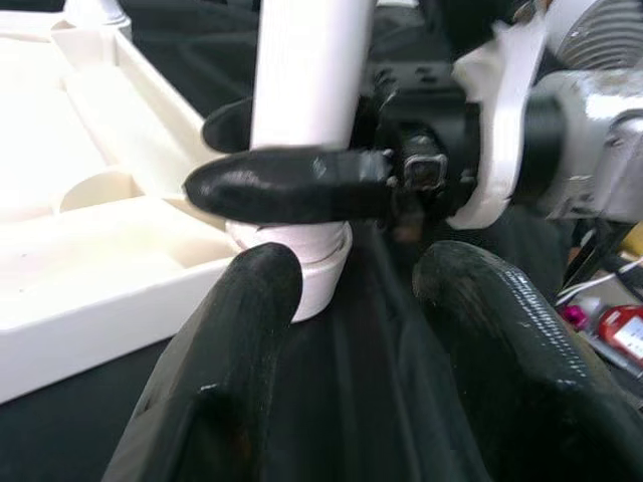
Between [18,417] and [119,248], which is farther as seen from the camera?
[119,248]

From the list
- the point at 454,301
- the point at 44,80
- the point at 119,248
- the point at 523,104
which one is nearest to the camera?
the point at 454,301

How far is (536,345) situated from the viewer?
0.199 feet

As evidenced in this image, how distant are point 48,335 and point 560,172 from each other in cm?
17.7

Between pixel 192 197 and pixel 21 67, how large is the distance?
221 mm

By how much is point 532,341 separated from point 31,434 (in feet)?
0.485

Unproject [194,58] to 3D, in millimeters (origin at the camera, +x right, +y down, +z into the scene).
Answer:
(-111, -158, 349)

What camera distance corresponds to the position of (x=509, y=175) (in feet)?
0.424

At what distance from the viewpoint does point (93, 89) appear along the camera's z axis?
0.267 metres

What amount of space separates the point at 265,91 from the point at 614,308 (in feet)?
3.384

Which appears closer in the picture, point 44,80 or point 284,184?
point 284,184

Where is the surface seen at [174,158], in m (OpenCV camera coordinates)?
(-0.082, -0.046, 0.224)

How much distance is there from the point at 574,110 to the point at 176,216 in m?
0.152

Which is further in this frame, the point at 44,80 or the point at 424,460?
the point at 44,80

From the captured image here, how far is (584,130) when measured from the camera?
0.136 meters

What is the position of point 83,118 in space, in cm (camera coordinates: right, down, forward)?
(-14.2, -7.3, 24.0)

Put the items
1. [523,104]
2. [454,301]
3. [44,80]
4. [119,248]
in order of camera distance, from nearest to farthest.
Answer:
[454,301], [523,104], [119,248], [44,80]

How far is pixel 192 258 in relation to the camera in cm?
17.1

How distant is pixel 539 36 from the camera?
0.368 feet

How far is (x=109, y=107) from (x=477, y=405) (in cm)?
26.7

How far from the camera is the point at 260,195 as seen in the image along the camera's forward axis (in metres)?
0.128

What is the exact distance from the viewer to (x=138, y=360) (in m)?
0.153

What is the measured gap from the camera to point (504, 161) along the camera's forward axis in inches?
5.00
